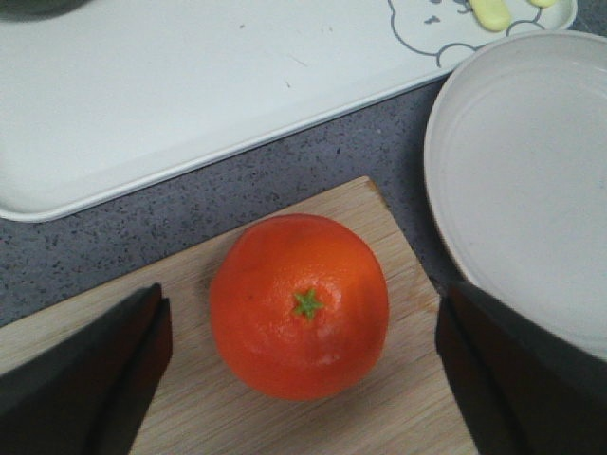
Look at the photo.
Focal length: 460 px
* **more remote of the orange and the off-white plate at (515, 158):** The off-white plate.
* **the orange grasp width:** 6.7 cm.
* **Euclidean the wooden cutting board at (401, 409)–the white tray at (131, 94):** 21.0 cm.
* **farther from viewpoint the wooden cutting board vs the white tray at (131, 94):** The white tray.
